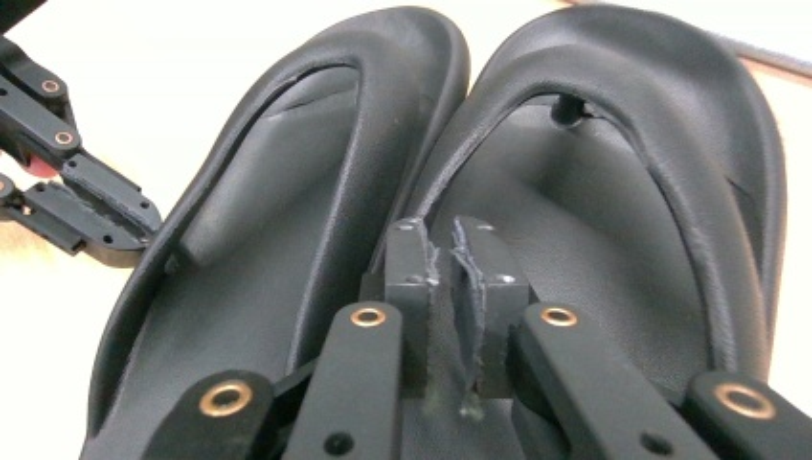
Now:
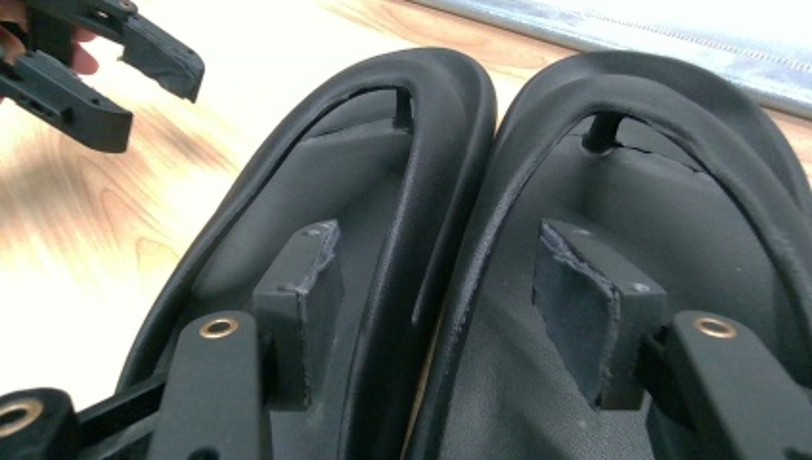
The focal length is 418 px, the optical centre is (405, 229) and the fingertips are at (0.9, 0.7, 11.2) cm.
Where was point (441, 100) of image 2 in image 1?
[389, 78]
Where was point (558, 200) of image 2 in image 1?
[518, 177]
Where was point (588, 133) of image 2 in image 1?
[558, 103]
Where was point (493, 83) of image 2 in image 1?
[468, 44]
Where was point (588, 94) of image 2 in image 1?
[534, 73]
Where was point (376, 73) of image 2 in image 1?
[325, 51]
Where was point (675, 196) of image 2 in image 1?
[639, 173]
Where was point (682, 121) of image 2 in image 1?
[627, 105]
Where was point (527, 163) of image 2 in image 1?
[456, 156]
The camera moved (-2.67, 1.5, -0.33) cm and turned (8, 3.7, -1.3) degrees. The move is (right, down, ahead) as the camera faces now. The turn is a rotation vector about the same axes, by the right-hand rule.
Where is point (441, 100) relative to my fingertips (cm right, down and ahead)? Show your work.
In image 1: (389, 78)
Lens distortion: small
Without the rotation = (389, 78) rotated by (-8, -3.7, 1.3) degrees = (366, 140)
Parallax in x = 366 − 441 = -75 px
Pixels from centre = 366 − 405 = -39 px
Depth = (focal length × move right − pixels from centre × move ahead) / parallax = (418 × (-2.67) − (-39) × (-0.33)) / (-75) = (-1116.06 − 12.87) / (-75) = -1128.93 / (-75) = 15.1 cm
Right of the camera = (x − centre x) × depth / focal length = (441 − 405) × 15.1 / 418 = 1.3 cm
Down from the camera = (y − centre y) × depth / focal length = (100 − 229) × 15.1 / 418 = -4.7 cm
Offset = (right, down, depth) − fingertips = (1.3, -4.7, 15.1) − (0.9, 0.7, 11.2) = (0.4, -5.4, 3.9) cm
Would the fingertips close on that exact spot? no
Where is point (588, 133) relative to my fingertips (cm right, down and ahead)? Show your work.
In image 1: (558, 103)
Lens distortion: small
Without the rotation = (558, 103) rotated by (-8, -3.7, 1.3) degrees = (526, 169)
Parallax in x = 526 − 588 = -62 px
Pixels from centre = 526 − 405 = 121 px
Depth = (focal length × move right − pixels from centre × move ahead) / parallax = (418 × (-2.67) − 121 × (-0.33)) / (-62) = (-1116.06 − (-39.93)) / (-62) = -1076.13 / (-62) = 17.4 cm
Right of the camera = (x − centre x) × depth / focal length = (588 − 405) × 17.4 / 418 = 7.6 cm
Down from the camera = (y − centre y) × depth / focal length = (133 − 229) × 17.4 / 418 = -4.0 cm
Offset = (right, down, depth) − fingertips = (7.6, -4.0, 17.4) − (0.9, 0.7, 11.2) = (6.7, -4.7, 6.2) cm
Would the fingertips close on that exact spot? no
